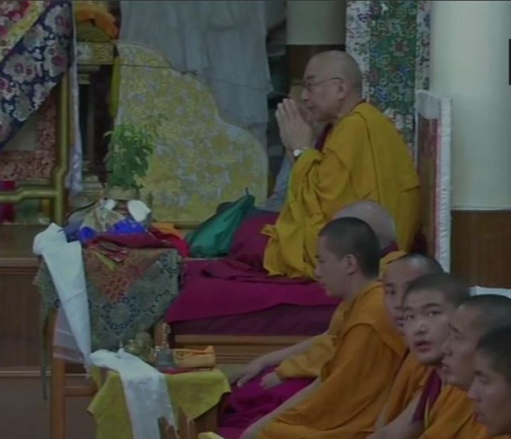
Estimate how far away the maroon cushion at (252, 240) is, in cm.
1036.7
